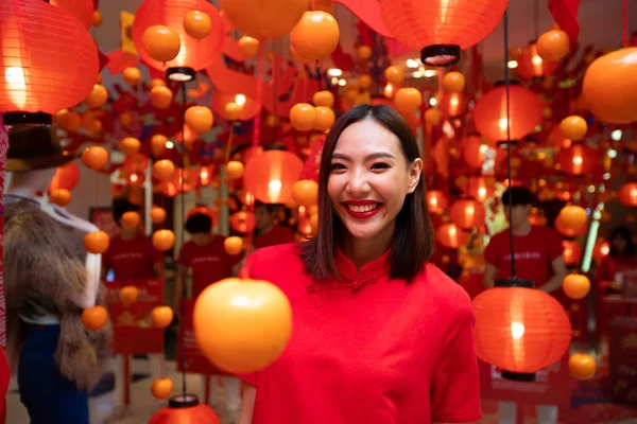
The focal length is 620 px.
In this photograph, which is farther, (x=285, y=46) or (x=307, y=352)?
(x=285, y=46)

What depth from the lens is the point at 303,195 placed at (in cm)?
188

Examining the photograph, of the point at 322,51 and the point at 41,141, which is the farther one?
the point at 41,141

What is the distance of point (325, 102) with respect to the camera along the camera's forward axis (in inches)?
87.4

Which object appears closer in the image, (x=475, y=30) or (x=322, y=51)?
(x=322, y=51)

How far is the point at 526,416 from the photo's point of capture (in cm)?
405

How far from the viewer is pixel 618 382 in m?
4.34

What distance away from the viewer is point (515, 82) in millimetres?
2766

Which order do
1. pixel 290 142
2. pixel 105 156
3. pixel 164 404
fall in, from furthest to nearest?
pixel 164 404 > pixel 290 142 > pixel 105 156

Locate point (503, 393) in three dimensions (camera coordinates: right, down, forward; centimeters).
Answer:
(100, 98, 331)

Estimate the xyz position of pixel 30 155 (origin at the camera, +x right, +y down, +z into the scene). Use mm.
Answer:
(-1071, -211, 2285)

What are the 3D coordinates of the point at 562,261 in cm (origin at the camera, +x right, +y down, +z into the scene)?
(136, 28, 343)

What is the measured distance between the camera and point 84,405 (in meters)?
2.40

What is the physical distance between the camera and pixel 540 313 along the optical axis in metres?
1.67

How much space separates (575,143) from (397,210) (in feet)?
9.16

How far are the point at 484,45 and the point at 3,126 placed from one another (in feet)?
17.2

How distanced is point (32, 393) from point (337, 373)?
161 cm

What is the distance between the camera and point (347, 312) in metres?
1.25

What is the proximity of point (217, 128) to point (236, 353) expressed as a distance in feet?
25.0

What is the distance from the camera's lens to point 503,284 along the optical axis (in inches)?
68.9

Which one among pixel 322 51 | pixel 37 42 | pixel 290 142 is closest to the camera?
pixel 322 51

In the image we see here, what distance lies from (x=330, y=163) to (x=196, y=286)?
2989mm

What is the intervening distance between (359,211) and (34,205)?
5.12 feet
